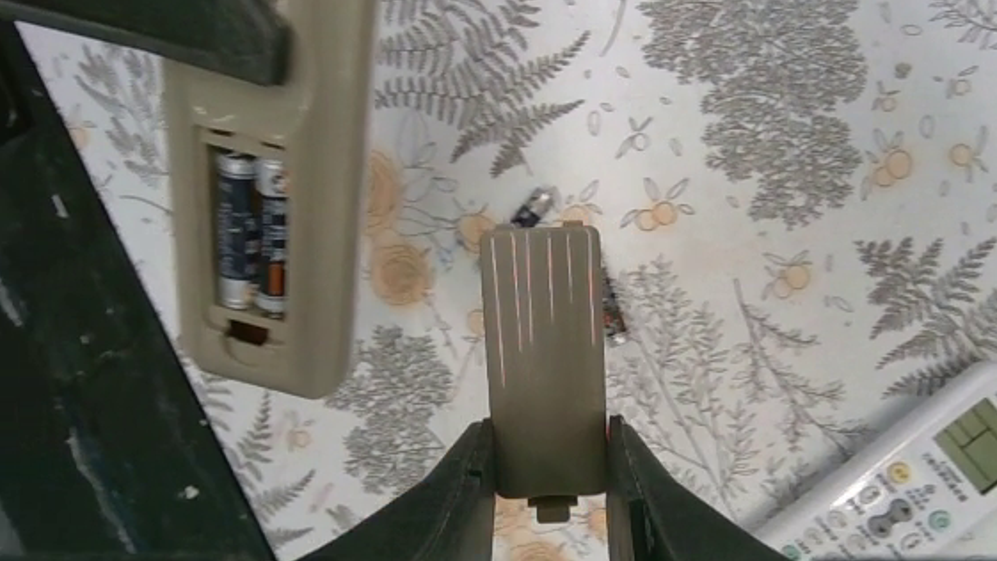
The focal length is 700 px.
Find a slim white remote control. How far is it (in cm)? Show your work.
Pixel: (983, 439)
Edges: (878, 438), (953, 539)
Apparent size = sqrt((953 - 878)^2 + (539 - 438)^2) = 126 px
Actual size: about 4.9 cm
Distance from the camera = focal length * actual size / apparent size = 700 * 4.9 / 126 = 27.2 cm
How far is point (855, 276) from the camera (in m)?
0.29
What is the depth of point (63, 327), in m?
0.33
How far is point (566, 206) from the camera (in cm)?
29.8
